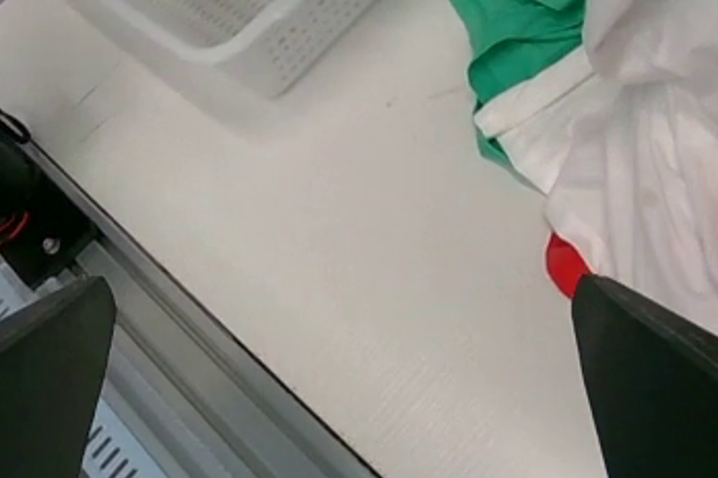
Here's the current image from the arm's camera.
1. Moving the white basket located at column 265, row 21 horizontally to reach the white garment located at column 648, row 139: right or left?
right
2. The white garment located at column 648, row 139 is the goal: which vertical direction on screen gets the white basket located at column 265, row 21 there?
down
